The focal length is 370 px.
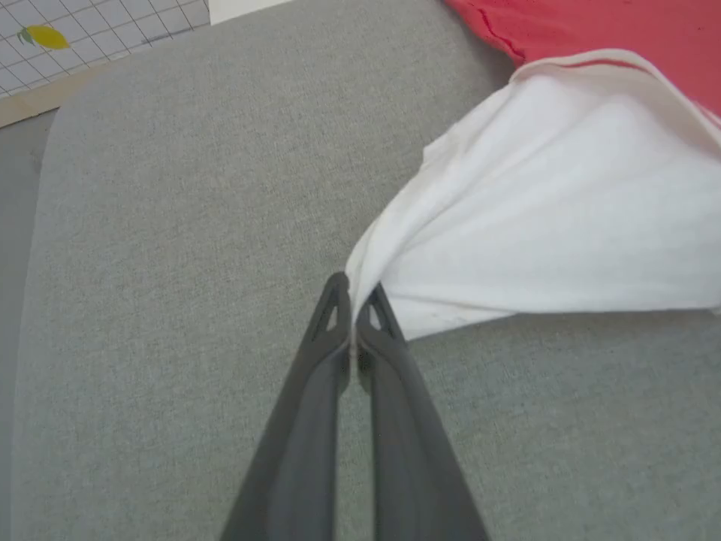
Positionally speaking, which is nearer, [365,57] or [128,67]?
[365,57]

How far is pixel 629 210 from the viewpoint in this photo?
0.440 feet

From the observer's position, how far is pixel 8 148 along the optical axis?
2.629 feet

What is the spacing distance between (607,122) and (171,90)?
11.50 inches

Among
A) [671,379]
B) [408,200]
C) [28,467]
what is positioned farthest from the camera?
[28,467]

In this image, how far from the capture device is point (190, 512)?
0.174 meters

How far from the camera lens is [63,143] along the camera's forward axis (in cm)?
28.8

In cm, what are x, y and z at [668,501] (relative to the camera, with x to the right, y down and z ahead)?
(13.2, 9.9, 15.9)

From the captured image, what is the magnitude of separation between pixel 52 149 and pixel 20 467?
252 mm

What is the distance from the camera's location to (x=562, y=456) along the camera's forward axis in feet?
0.545

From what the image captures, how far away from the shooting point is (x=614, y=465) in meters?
0.164

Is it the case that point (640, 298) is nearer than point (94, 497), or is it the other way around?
point (640, 298)

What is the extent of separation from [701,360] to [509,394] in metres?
0.089

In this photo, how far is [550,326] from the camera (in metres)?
0.180

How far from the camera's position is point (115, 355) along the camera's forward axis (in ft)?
0.677

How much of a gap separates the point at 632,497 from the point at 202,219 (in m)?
0.261

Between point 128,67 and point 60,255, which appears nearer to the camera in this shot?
point 60,255

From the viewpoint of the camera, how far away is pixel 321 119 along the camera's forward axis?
9.31 inches

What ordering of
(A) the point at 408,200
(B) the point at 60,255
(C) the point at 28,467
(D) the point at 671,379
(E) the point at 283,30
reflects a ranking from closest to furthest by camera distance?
1. (A) the point at 408,200
2. (D) the point at 671,379
3. (C) the point at 28,467
4. (B) the point at 60,255
5. (E) the point at 283,30

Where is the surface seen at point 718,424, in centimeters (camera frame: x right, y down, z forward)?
(15.8, 6.8, 16.4)

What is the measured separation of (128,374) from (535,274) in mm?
215

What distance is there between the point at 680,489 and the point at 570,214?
0.438 ft

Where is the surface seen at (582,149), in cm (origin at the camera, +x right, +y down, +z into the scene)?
(8.2, -4.5, 13.7)
